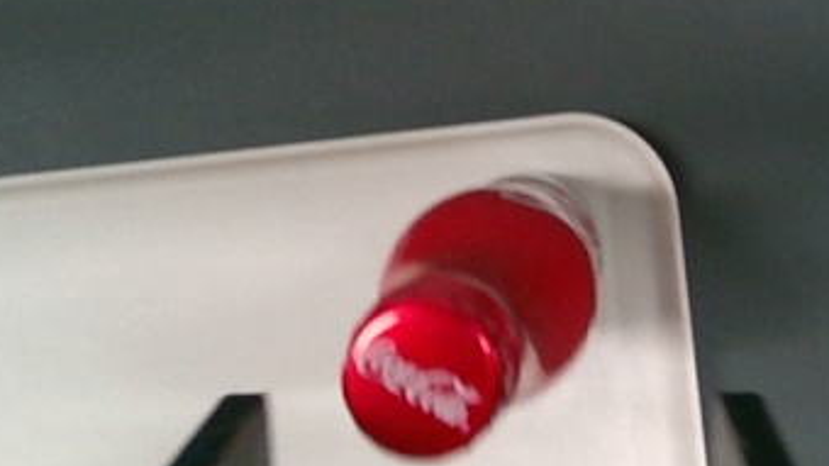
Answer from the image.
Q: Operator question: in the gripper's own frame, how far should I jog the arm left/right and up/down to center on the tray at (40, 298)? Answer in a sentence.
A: You'd move 16.9 centimetres to the left and 3.8 centimetres down.
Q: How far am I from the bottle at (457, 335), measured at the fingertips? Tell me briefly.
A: Around 2.0 centimetres to the bottle at (457, 335).
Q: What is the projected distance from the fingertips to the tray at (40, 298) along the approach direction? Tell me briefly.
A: The tray at (40, 298): 17.2 centimetres.
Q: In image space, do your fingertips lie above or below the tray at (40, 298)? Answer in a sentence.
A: The fingertips appear below the tray at (40, 298) in the picture.
